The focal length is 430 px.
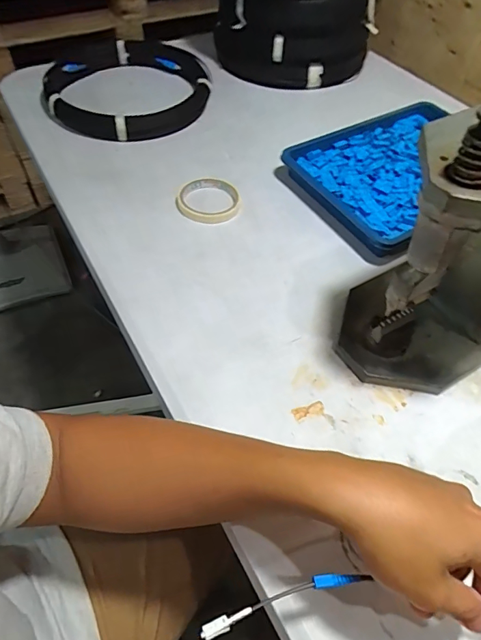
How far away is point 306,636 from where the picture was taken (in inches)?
12.33

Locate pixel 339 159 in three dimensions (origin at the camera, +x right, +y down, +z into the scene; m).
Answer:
(0.154, -0.250, 0.666)

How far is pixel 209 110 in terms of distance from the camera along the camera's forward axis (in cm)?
74.5

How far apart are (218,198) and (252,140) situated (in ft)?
0.745

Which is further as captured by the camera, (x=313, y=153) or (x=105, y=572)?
(x=313, y=153)

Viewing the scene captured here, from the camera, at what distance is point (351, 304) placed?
514 millimetres

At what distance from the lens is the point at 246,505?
0.293 meters

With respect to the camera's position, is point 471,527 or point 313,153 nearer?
point 471,527

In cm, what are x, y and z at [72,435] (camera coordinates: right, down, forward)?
(-13.1, 9.1, 33.6)

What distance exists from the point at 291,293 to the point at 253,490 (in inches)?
11.22

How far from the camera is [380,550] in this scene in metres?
0.258

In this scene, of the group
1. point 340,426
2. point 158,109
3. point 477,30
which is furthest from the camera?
point 477,30

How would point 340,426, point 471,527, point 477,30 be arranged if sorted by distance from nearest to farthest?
point 471,527 < point 340,426 < point 477,30

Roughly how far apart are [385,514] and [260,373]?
0.211 metres

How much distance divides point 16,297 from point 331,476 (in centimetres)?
131.6

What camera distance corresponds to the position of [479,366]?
0.468 meters

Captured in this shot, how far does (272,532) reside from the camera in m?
0.359

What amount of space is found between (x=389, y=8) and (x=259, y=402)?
0.983 m

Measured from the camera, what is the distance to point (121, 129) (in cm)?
66.9

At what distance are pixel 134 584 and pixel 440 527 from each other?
0.337m

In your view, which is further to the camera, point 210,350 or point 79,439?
point 210,350

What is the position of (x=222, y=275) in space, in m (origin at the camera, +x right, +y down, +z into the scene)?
(-0.023, -0.056, 0.540)

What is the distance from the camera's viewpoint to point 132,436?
13.13 inches
